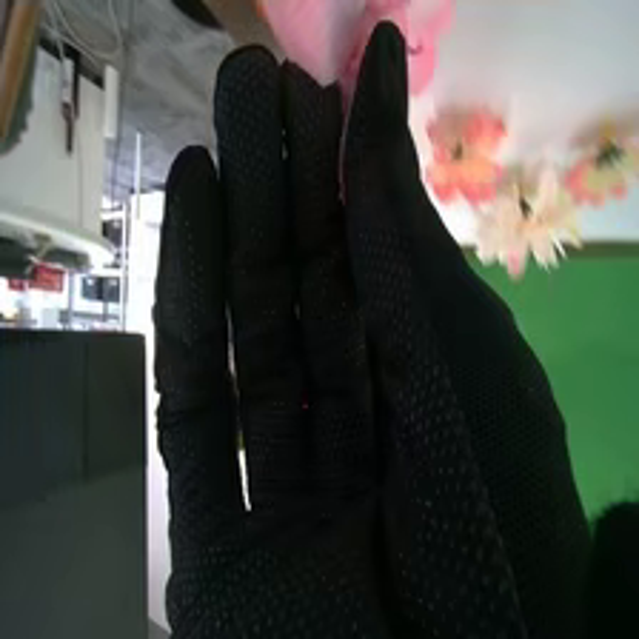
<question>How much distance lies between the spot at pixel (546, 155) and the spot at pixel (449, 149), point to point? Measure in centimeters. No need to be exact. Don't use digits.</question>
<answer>Six centimetres</answer>
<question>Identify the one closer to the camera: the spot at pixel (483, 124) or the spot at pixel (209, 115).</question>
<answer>The spot at pixel (483, 124)</answer>
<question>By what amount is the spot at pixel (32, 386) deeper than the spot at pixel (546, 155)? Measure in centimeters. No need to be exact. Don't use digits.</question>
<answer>Thirty centimetres</answer>
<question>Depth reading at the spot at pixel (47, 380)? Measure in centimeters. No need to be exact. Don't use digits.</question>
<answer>Fifty centimetres</answer>
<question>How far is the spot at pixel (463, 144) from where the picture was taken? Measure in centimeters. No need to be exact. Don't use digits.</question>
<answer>Eighteen centimetres</answer>
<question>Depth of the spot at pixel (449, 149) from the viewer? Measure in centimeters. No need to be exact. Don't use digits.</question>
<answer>Eighteen centimetres</answer>
